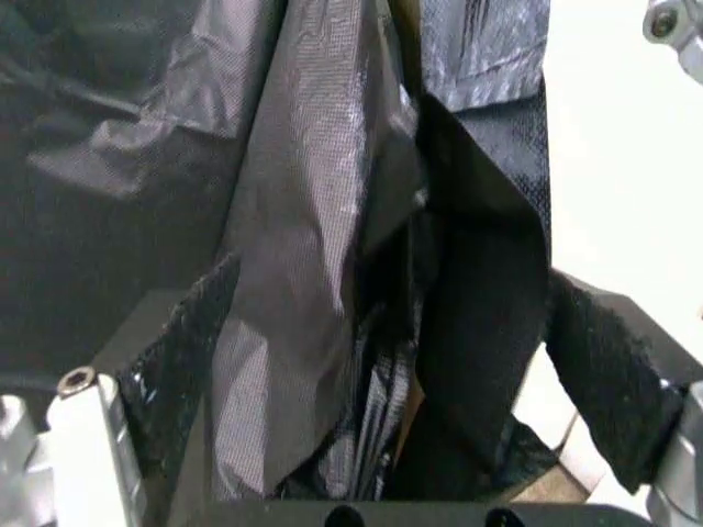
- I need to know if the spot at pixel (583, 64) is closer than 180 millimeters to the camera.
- no
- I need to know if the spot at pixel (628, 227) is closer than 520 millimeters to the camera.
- no
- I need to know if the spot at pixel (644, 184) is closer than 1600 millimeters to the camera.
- yes
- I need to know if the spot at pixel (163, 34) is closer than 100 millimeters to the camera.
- no
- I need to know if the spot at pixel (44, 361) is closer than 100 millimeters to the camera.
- no
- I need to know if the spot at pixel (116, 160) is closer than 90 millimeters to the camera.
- no
